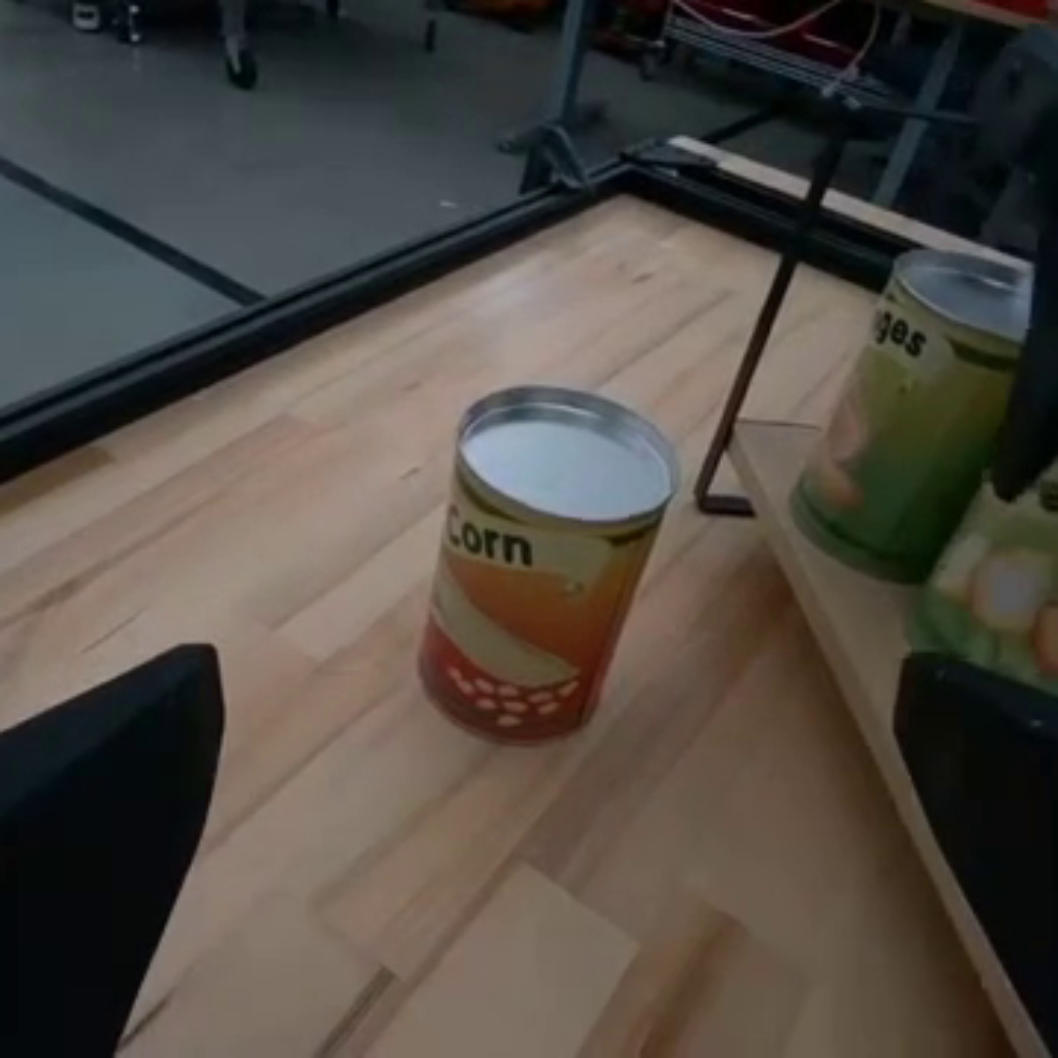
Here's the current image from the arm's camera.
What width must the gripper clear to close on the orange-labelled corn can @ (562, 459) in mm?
59 mm
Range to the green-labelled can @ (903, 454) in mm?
321 mm
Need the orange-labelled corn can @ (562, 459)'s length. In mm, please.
117 mm
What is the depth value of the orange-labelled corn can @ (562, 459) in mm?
283 mm
